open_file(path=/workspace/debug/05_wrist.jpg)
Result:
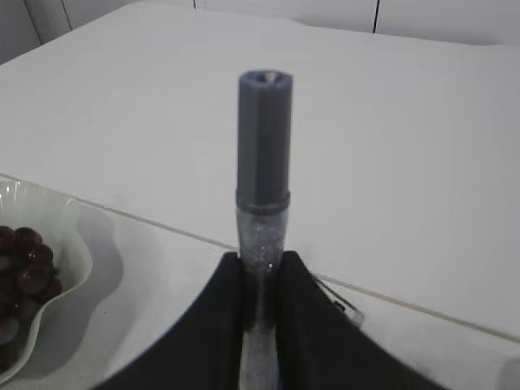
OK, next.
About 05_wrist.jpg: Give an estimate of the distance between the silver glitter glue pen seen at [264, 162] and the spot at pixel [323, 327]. 3.6 centimetres
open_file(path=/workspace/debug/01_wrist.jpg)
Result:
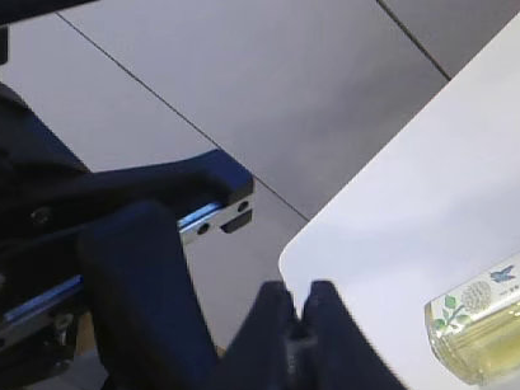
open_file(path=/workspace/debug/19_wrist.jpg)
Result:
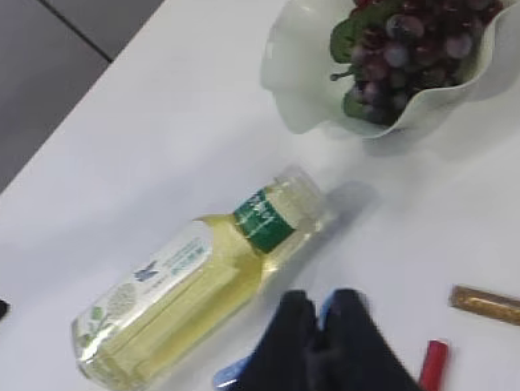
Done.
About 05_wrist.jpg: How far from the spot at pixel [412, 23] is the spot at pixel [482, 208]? 47.5 centimetres
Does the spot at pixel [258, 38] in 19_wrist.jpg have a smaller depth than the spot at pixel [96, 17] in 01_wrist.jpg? yes
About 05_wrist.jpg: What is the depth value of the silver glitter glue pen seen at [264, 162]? 8.8 centimetres
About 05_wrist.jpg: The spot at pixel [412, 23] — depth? 74.0 centimetres
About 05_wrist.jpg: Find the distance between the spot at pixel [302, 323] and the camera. 8.0 centimetres
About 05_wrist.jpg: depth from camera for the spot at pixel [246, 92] 8.2 centimetres
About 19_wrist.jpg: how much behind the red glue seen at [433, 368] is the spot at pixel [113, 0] 94.0 centimetres
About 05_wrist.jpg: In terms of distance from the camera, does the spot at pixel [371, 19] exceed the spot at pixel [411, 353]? yes
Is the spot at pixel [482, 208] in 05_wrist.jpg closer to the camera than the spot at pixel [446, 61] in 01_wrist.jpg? yes
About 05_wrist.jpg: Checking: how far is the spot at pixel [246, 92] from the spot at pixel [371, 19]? 77.1 centimetres
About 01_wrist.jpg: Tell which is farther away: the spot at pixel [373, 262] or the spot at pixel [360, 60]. the spot at pixel [360, 60]
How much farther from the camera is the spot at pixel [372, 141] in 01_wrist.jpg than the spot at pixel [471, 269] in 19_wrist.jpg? 101.1 centimetres
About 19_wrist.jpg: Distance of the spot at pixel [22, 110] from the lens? 132.5 centimetres
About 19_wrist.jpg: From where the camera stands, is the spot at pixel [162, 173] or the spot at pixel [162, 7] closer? the spot at pixel [162, 173]
